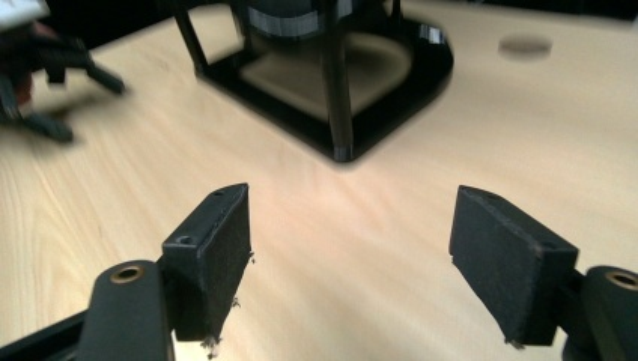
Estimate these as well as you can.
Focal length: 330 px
How far is the surface at (384, 339) from me, looking through this camera? No need to be exact.
16 centimetres.
From the camera's point of view, is the surface at (205, 112) or the surface at (559, 223) farther away?
The surface at (205, 112).
How far is the surface at (142, 205) away from the surface at (384, 271)? No need to be exact.
19 centimetres.
